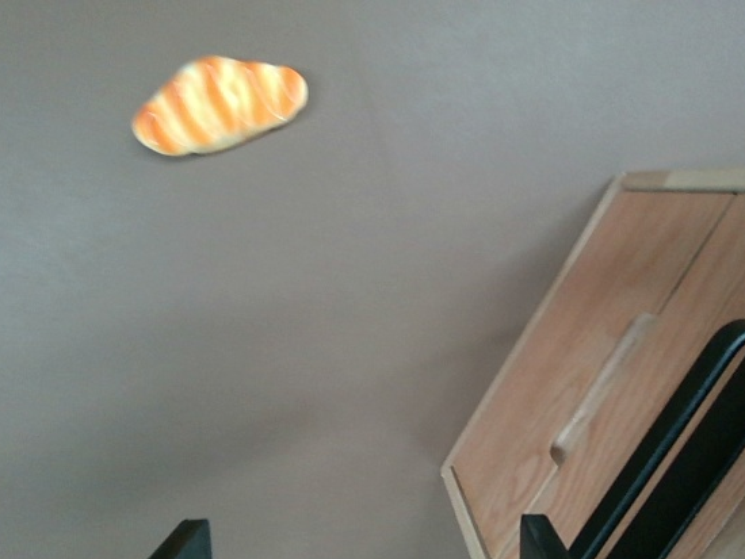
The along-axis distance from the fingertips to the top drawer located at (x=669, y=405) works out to 91 mm.
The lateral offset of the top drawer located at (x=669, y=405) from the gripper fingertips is 143 mm right.
